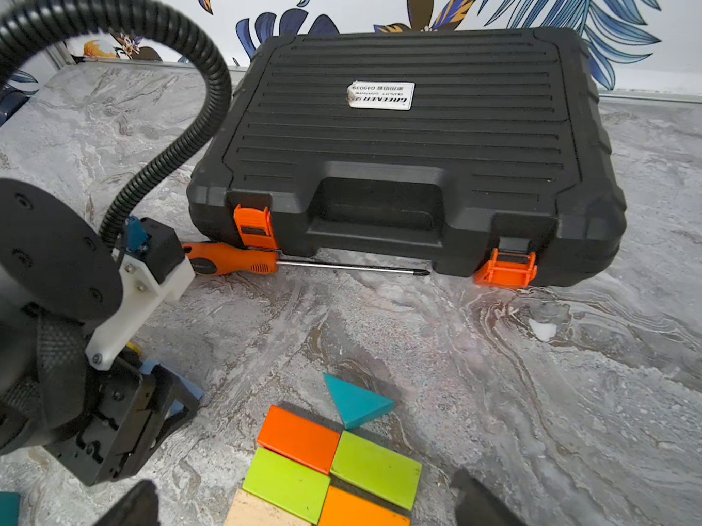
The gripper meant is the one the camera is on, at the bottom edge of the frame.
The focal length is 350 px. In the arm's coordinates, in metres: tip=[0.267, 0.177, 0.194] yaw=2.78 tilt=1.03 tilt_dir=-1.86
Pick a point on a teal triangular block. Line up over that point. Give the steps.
Teal triangular block: at (354, 401)
Going straight down, the gripper lands at: (340, 523)
Error right in the image ≈ 0.015 m
Error up in the image ≈ 0.073 m
Image right, in the arm's axes = (cos(yaw), sin(yaw)) = (cos(2.78), sin(2.78)) = (-0.935, 0.354)
Image up, in the arm's axes = (-sin(yaw), cos(yaw)) = (-0.354, -0.935)
Move = error right × image right + error up × image up = 0.015 × (-0.935, 0.354) + 0.073 × (-0.354, -0.935) = (-0.040, -0.063) m
New position = tip + move = (0.267, 0.177) + (-0.040, -0.063) = (0.227, 0.114) m
Length of the move = √((-0.040)² + (-0.063)²) = 0.075 m
Lined up before the move (within 0.02 m)? 0.075 ≥ 0.02, so no
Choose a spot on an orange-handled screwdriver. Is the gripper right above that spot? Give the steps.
Orange-handled screwdriver: at (230, 258)
Going straight down, the gripper lands at: (340, 523)
Error right in the image ≈ -0.100 m
Error up in the image ≈ 0.213 m
Image right, in the arm's axes = (cos(yaw), sin(yaw)) = (cos(2.78), sin(2.78)) = (-0.935, 0.354)
Image up, in the arm's axes = (-sin(yaw), cos(yaw)) = (-0.354, -0.935)
Move = error right × image right + error up × image up = -0.100 × (-0.935, 0.354) + 0.213 × (-0.354, -0.935) = (0.018, -0.235) m
New position = tip + move = (0.267, 0.177) + (0.018, -0.235) = (0.285, -0.058) m
Length of the move = √(0.018² + (-0.235)²) = 0.236 m
Lined up (within 0.02 m)? 0.236 ≥ 0.02, so no
